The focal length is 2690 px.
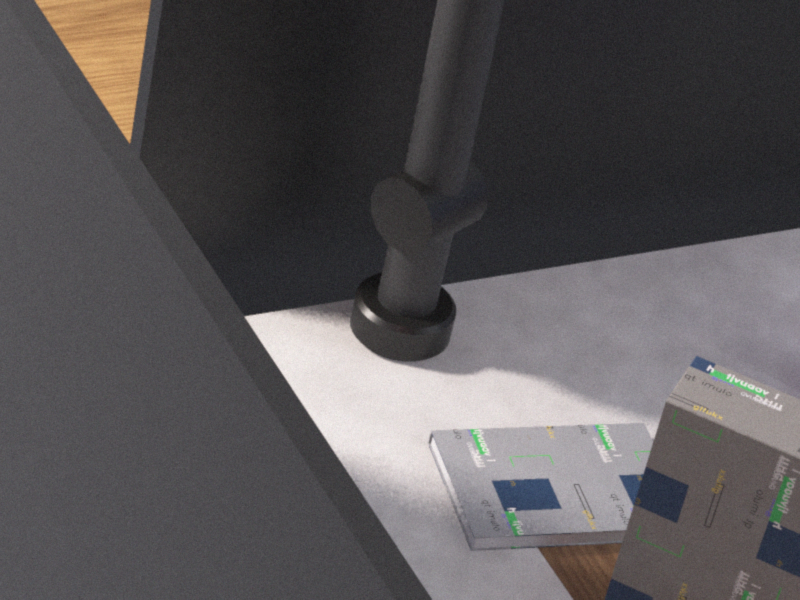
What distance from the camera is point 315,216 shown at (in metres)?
2.259

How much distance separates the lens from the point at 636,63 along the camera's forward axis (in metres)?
2.320

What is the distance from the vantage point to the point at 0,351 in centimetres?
198.6

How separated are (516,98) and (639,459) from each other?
1.145 feet

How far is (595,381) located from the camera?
221.3cm

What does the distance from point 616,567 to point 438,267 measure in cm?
32.9

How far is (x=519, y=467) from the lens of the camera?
2085 mm

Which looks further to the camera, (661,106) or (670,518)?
(661,106)

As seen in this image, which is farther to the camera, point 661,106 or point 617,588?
point 661,106

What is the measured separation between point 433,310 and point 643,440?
7.97 inches

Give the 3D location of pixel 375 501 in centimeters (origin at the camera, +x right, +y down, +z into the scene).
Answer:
(-1.9, 15.3, 204.4)

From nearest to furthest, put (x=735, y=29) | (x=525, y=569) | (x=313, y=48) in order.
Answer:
(x=525, y=569)
(x=313, y=48)
(x=735, y=29)

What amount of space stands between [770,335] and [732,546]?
17.71 inches

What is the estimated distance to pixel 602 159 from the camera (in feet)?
7.792

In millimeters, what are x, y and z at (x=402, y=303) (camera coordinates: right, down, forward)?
(2, 3, 2171)

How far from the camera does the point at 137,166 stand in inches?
68.39

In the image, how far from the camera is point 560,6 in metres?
2.237
